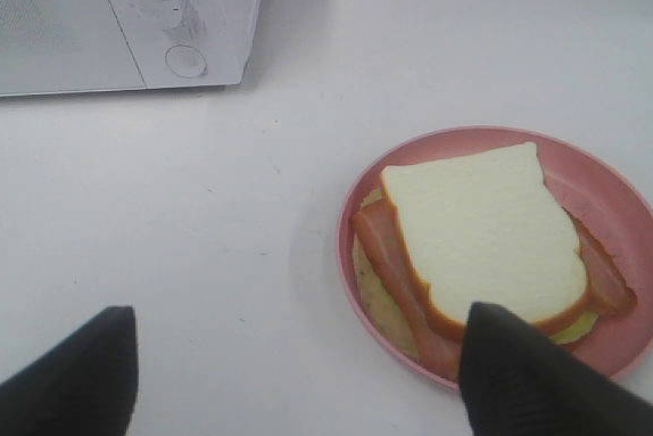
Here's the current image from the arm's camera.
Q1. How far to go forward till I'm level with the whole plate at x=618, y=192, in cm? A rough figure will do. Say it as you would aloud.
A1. twenty-six centimetres

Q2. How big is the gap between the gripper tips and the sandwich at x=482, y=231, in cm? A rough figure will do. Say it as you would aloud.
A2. twenty-seven centimetres

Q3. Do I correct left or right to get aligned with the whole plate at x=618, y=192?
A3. right

